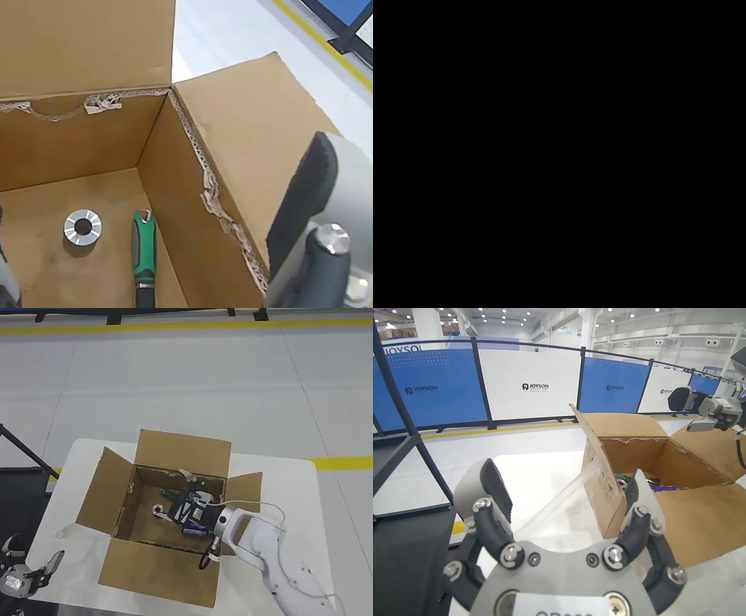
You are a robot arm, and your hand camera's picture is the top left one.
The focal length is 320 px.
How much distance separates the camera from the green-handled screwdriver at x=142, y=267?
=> The green-handled screwdriver at x=142, y=267 is at a depth of 0.373 metres.
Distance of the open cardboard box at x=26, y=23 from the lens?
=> From where the picture was taken, the open cardboard box at x=26, y=23 is about 0.240 metres away.
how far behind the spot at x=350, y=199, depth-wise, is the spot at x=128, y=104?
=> Measured from the camera, the spot at x=128, y=104 sits behind the spot at x=350, y=199 by 0.240 metres.
